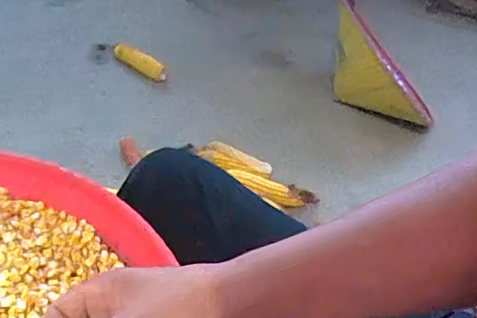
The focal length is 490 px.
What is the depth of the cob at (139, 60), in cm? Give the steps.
Endpoints: (114, 46), (166, 79)
True size ≈ 18.3 cm
Size in the image = √((166 − 114)² + (79 − 46)²) = 62 px
Distance = focal length × true size / size in the image = 490 × 18.3 / 62 = 144.6 cm
